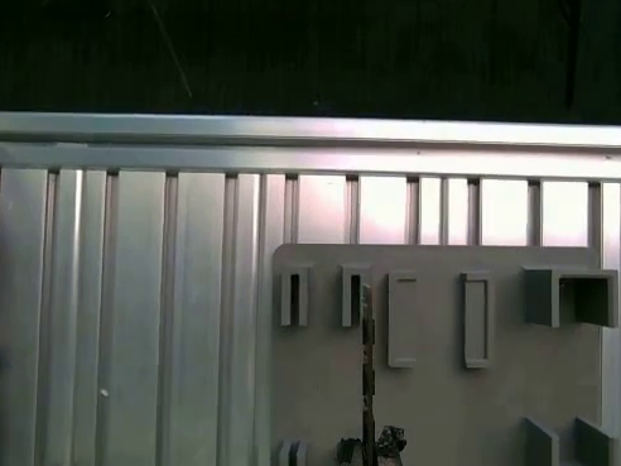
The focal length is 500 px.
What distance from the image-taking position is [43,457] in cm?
32.5

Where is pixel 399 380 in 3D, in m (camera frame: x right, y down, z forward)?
(0.056, 0.093, 0.309)

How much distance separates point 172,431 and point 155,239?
124 mm

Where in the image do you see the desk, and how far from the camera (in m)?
[158,358], 0.324 m

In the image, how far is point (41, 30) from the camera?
1168 mm

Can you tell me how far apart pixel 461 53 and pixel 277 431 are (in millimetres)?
1032

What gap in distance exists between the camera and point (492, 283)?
0.984 ft

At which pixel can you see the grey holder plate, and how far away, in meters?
(461,414), 0.306 meters

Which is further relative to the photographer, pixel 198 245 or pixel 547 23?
pixel 547 23

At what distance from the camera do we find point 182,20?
1.156 m

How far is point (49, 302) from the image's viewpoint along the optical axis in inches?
13.03

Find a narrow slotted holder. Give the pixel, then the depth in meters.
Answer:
[354, 298], 0.299 meters

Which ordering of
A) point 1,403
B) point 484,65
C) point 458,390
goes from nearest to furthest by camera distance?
point 458,390, point 1,403, point 484,65

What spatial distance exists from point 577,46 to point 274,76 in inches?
25.80

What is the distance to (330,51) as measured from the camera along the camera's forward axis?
1.135 metres

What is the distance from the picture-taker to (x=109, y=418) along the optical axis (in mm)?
323

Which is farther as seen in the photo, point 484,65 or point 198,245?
point 484,65

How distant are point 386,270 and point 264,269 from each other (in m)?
0.078

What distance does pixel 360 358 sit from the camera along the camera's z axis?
12.26 inches

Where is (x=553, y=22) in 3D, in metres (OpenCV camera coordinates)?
(0.552, -0.479, 1.119)
